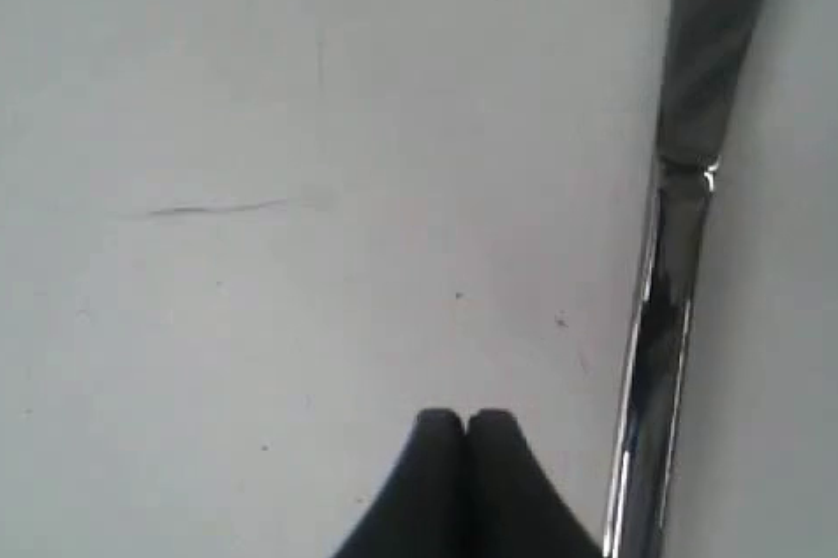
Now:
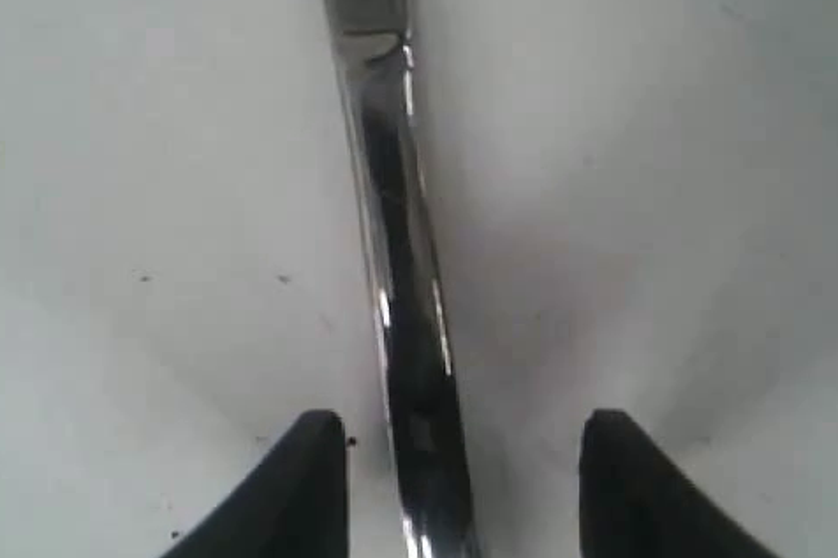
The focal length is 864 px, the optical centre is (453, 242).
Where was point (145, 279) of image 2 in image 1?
[455, 292]
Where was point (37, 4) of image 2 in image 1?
[434, 68]
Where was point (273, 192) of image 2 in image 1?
[571, 253]
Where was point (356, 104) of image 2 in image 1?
[655, 202]
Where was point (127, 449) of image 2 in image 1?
[408, 416]
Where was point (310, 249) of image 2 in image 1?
[587, 303]
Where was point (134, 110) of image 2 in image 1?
[483, 164]
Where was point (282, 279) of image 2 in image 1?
[559, 322]
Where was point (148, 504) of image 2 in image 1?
hidden
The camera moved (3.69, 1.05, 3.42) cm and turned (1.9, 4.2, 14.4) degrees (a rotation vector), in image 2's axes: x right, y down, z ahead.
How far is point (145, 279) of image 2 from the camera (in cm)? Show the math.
Match in image 1: (455, 292)
Lens distortion: small
Without the rotation = (455, 292) rotated by (-1.9, -4.2, -14.4) degrees = (408, 327)
Shift in x = 408 - 145 = 263 px
Pixels from centre = 408 - 453 = -45 px
Depth = (focal length · move right - pixels from centre · move ahead) / shift = (864 · 3.69 - (-45) · 3.42) / 263 = (3188.16 - (-153.9)) / 263 = 3342.06 / 263 = 12.7 cm
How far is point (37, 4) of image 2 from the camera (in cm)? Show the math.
Match in image 1: (434, 68)
Lens distortion: small
Without the rotation = (434, 68) rotated by (-1.9, -4.2, -14.4) degrees = (332, 114)
Shift in x = 332 - 37 = 295 px
Pixels from centre = 332 - 453 = -121 px
Depth = (focal length · move right - pixels from centre · move ahead) / shift = (864 · 3.69 - (-121) · 3.42) / 295 = (3188.16 - (-413.82)) / 295 = 3601.98 / 295 = 12.2 cm
